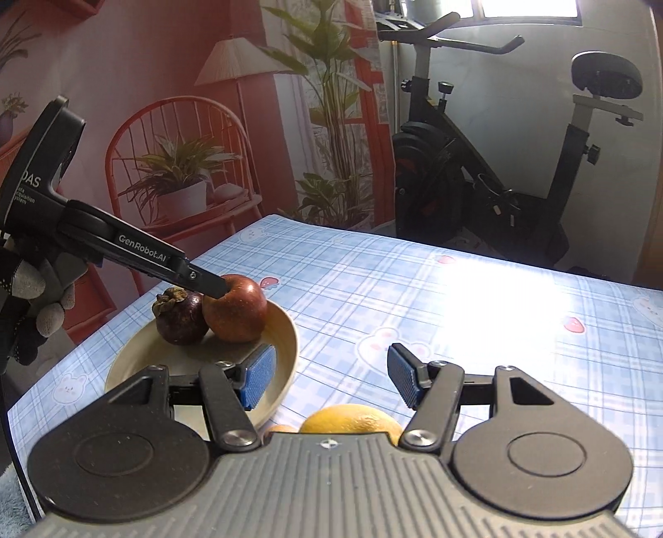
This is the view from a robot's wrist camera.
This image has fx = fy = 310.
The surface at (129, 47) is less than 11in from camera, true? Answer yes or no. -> no
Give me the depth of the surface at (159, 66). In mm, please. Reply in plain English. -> The surface at (159, 66) has a depth from the camera of 563mm.
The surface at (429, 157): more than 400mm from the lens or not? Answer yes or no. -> yes
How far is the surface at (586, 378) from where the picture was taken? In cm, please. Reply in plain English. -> The estimated depth of the surface at (586, 378) from the camera is 19.2cm.
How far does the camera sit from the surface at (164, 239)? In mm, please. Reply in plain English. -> The camera is separated from the surface at (164, 239) by 764mm.
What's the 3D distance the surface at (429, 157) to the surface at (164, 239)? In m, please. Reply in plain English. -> distance from the surface at (429, 157) to the surface at (164, 239) is roughly 0.896m
